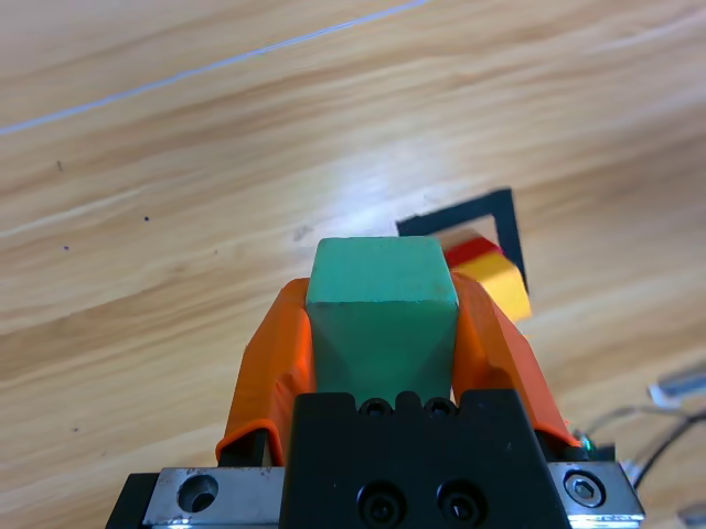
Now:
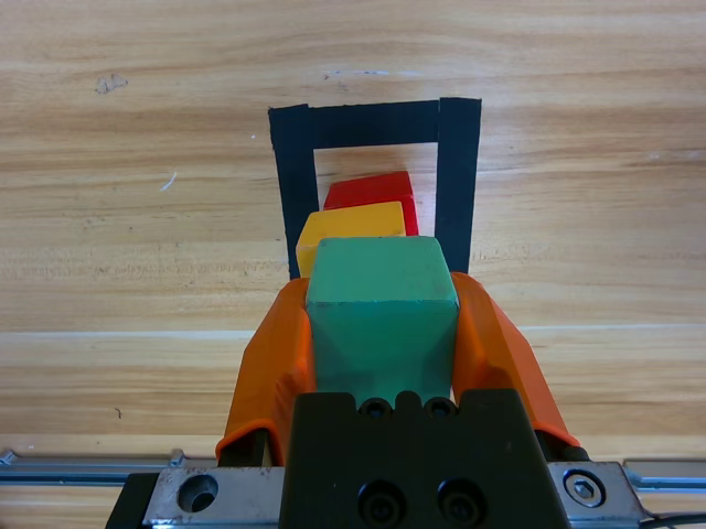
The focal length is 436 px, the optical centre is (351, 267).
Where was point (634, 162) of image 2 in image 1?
[601, 196]
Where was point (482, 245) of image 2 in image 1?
[532, 265]
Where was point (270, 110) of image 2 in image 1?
[397, 223]
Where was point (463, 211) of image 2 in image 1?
[516, 248]
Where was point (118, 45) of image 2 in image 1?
[306, 211]
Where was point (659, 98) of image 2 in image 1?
[601, 161]
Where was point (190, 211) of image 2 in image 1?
hidden
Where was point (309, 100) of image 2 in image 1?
[418, 212]
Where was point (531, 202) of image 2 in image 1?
[552, 233]
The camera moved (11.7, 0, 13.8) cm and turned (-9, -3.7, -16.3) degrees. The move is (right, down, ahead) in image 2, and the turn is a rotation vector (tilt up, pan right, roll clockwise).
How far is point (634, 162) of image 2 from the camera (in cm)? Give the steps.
Match in image 1: (601, 196)
Lens distortion: small
With the camera's turn undone = (601, 196) rotated by (9, 3.7, 16.3) degrees = (668, 203)
Disparity in y = 203 - 162 = 41 px
Pixels from centre = 203 - 267 = -64 px
Depth = (focal length * move down - pixels from centre * move ahead) / disparity = (436 * 0 - (-64) * 13.8) / 41 = (0 - (-883.2)) / 41 = 883.2 / 41 = 21.5 cm
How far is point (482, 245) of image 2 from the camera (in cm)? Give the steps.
Match in image 1: (532, 265)
Lens distortion: small
With the camera's turn undone = (532, 265) rotated by (9, 3.7, 16.3) degrees = (569, 253)
Disparity in x = 569 - 482 = 87 px
Pixels from centre = 569 - 351 = 218 px
Depth = (focal length * move right - pixels from centre * move ahead) / disparity = (436 * 11.7 - 218 * 13.8) / 87 = (5101.2 - 3008.4) / 87 = 2092.8 / 87 = 24.1 cm
